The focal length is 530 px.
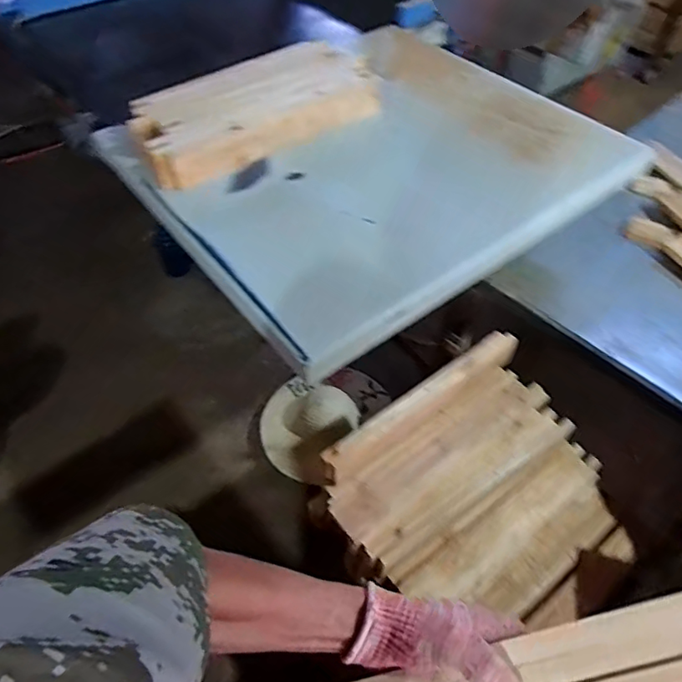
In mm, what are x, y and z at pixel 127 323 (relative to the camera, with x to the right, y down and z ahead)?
(-773, -62, 1901)

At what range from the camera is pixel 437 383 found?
1062 millimetres

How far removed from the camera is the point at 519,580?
0.959m

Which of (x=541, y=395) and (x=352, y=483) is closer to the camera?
(x=352, y=483)

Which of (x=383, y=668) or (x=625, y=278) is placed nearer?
(x=383, y=668)

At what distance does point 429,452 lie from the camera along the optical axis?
3.353 ft

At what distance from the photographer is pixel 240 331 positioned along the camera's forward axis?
1.925 meters

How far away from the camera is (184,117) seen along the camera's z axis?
1.072 meters

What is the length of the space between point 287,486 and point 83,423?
683 mm

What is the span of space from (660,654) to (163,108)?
114.9 cm

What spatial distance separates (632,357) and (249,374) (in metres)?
1.169

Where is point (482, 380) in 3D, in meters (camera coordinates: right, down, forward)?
(0.301, 0.084, 1.118)

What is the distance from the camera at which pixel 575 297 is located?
1387 millimetres

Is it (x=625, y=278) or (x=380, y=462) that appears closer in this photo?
(x=380, y=462)

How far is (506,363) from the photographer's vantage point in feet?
3.761

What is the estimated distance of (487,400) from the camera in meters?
1.100

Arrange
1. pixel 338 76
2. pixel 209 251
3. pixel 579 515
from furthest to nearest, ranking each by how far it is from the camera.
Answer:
pixel 338 76 > pixel 579 515 > pixel 209 251

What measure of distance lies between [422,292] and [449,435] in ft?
1.148

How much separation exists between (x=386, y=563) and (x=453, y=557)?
5.53 inches

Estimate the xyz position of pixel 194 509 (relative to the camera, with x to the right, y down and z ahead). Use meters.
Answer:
(-0.442, 0.507, 1.583)

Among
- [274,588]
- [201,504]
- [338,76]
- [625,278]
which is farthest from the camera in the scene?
[201,504]

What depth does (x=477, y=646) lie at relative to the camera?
0.408 m

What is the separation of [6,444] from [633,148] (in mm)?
1849
